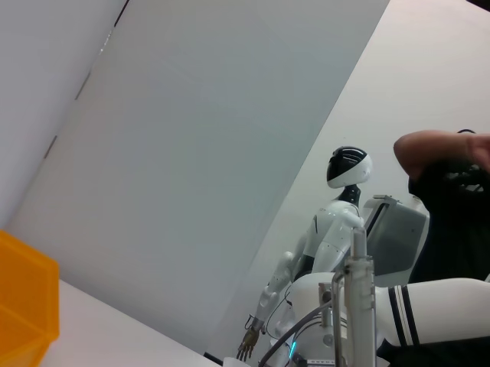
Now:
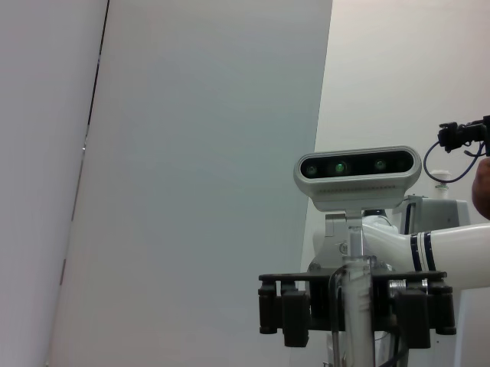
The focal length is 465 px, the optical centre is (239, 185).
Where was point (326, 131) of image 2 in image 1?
[333, 109]
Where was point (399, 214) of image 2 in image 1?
[370, 209]
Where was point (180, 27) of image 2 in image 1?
out of view
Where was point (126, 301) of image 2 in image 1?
[100, 199]
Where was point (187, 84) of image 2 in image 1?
[228, 13]
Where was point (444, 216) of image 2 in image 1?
[410, 226]
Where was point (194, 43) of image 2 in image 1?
out of view
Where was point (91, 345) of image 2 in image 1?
[54, 227]
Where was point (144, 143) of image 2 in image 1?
[166, 56]
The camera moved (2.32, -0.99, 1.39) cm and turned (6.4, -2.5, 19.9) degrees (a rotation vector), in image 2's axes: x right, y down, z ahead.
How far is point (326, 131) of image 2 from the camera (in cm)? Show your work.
Match in image 1: (333, 109)
Lens distortion: small
Without the rotation = (333, 109) rotated by (-6.4, 2.5, -19.9) degrees = (330, 130)
Parallax in x = 330 - 326 = 4 px, too small to triangulate
Depth ~ 284.2 cm
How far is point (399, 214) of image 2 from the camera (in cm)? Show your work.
Match in image 1: (370, 209)
Lens distortion: small
Without the rotation = (370, 209) rotated by (-6.4, 2.5, -19.9) degrees = (402, 210)
Parallax in y = 210 - 214 = -4 px, too small to triangulate
Depth ~ 200.9 cm
